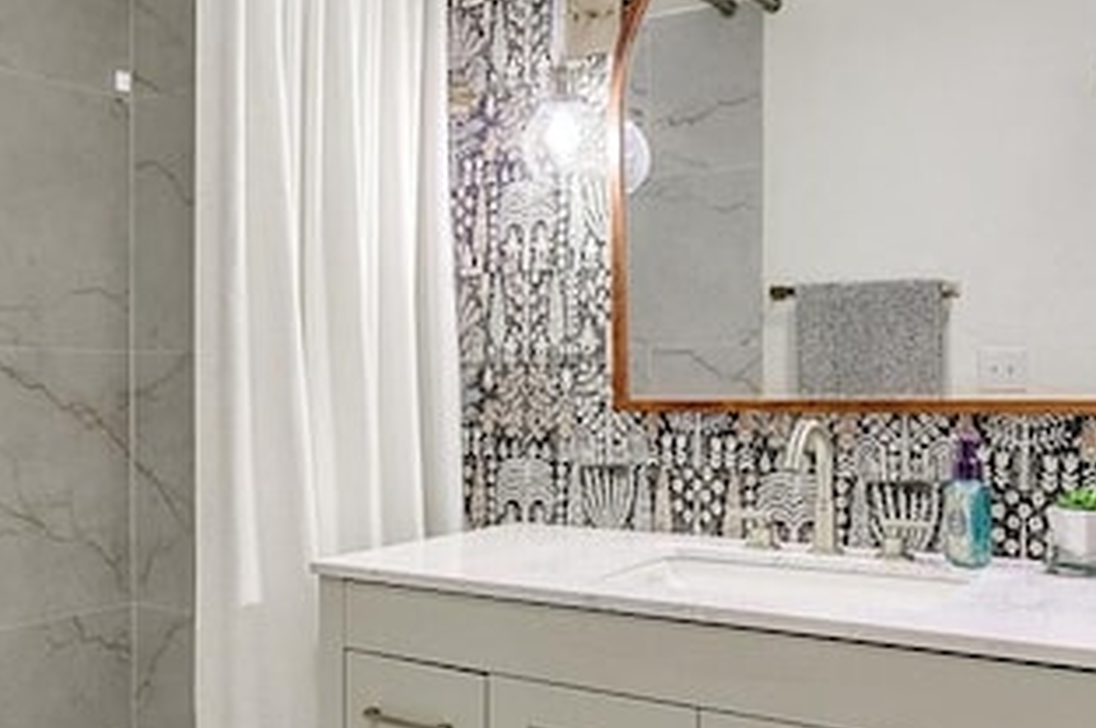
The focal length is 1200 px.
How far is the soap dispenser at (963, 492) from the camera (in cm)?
175.7
